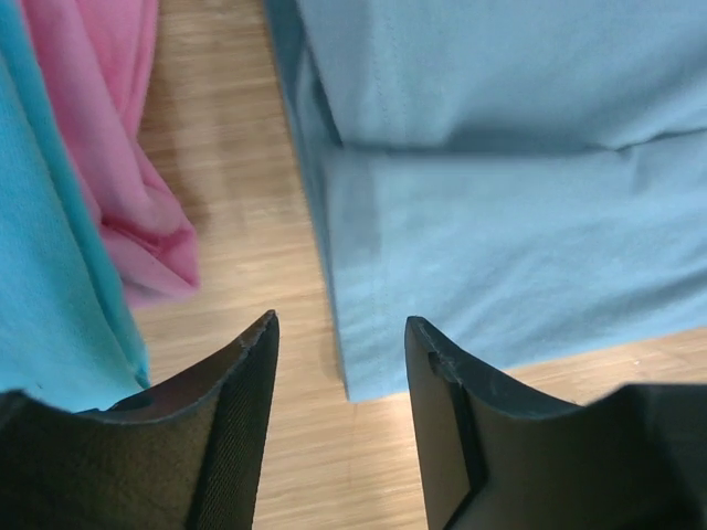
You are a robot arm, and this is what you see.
[request] fingertips—the grey-blue cloth at (502, 151) distance? (in inches) Number only.
[reply] 4
